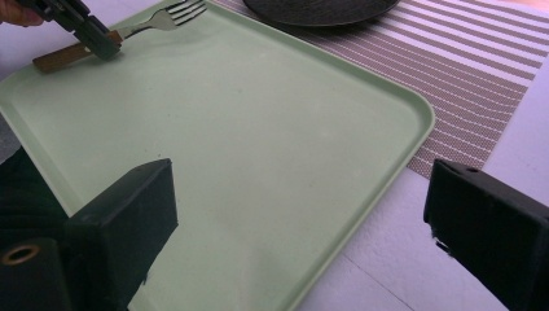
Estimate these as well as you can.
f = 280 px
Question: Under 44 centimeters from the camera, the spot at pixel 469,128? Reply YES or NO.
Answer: YES

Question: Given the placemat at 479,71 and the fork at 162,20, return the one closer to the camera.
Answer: The placemat

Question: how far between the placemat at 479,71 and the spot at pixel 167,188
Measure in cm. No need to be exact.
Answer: About 32 centimeters

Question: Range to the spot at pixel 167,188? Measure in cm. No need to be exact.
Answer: About 9 centimeters

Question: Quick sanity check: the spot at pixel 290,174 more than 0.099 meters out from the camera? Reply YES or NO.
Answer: YES

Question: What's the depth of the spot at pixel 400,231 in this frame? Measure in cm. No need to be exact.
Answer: About 19 centimeters

